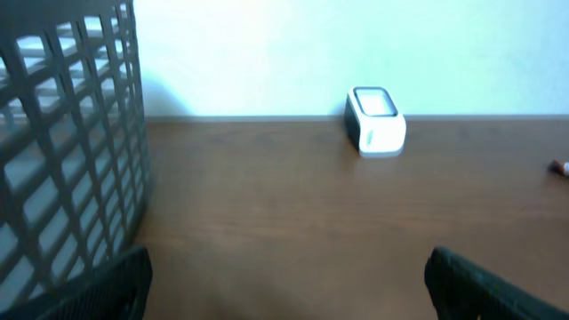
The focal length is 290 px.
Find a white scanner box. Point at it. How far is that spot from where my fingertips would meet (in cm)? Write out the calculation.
Where the fingertips would meet: at (284, 262), depth ~ 9.5 cm
White scanner box: at (374, 121), depth ~ 51.0 cm
Ahead = object depth - fingertip depth = 51.0 - 9.5 = 41.5 cm
Right of the fingertips ~ 15.6 cm
Down from the fingertips ~ -10.3 cm
Straight-line distance = sqrt(ahead**2 + right**2 + down**2) = sqrt(41.5**2 + 15.6**2 + (-10.3)**2) = 45.5 cm
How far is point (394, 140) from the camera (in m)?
0.53
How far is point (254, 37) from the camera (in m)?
0.54
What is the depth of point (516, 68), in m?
0.66
